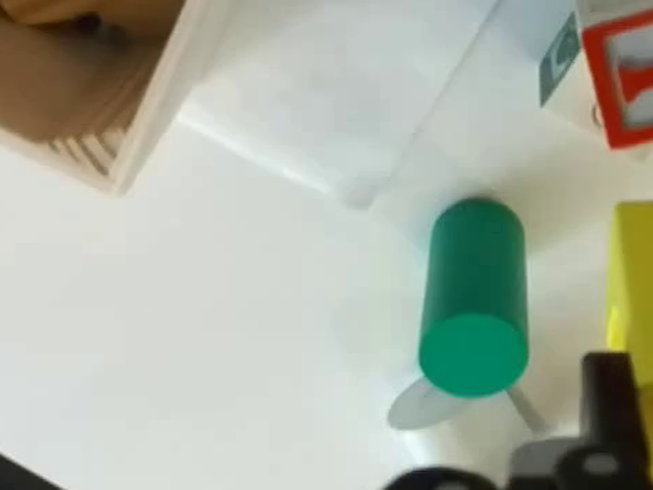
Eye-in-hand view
Operator: What is the Euclidean distance between the spot at (79, 122) and the green cylinder at pixel (476, 286)?
A. 3.9 in
B. 1.4 in
C. 0.8 in
D. 2.3 in
Robot: A
Operator: Give me the range from the camera to the spot at (79, 122).
A. 9.6 in
B. 14.2 in
C. 31.1 in
D. 21.0 in
Robot: A
Operator: How far into the scene is the green cylinder at pixel (476, 286), counting from the camera?
A. 5.2 in
B. 10.1 in
Robot: B
